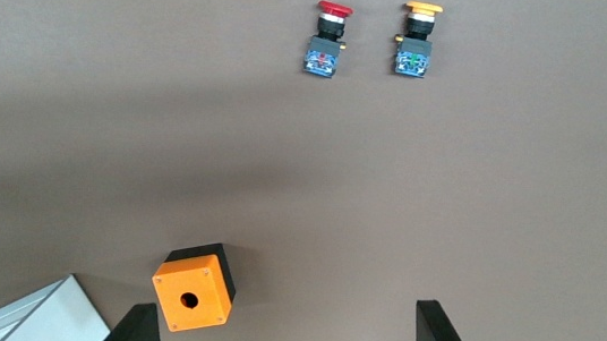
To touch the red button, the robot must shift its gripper 0.026 meters right, 0.145 meters up and 0.329 meters forward.
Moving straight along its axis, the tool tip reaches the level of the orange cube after 0.337 meters.
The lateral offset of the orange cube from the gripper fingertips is 0.133 meters left.
